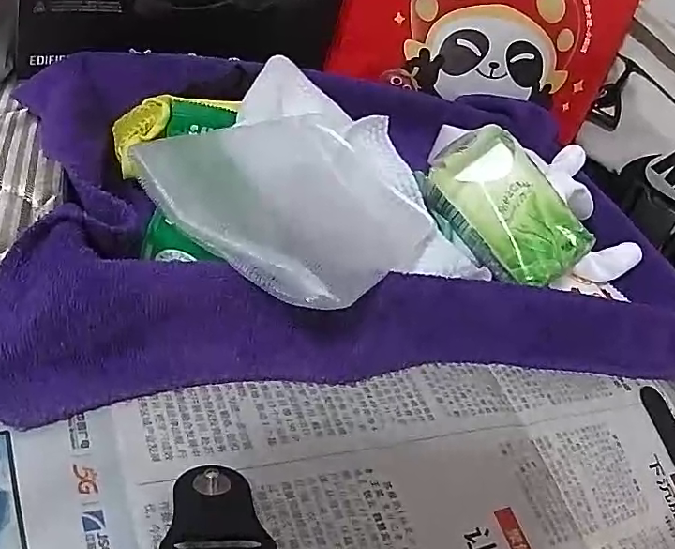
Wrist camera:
What's the camera's distance to the spot at (175, 121)?
25.6 centimetres.
Is the metal stud at (212, 481) at less than 29 centimetres from the camera? Write 1 for yes and 0 for no.
1
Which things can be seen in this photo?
There is a purple cloth, a whitish translucent sheet or pouch, green packets, a red item with a cartoon on it, a black box and printed newspaper.
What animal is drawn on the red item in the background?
A panda is drawn on it.
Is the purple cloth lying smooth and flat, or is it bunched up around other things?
It is bunched up around other things.
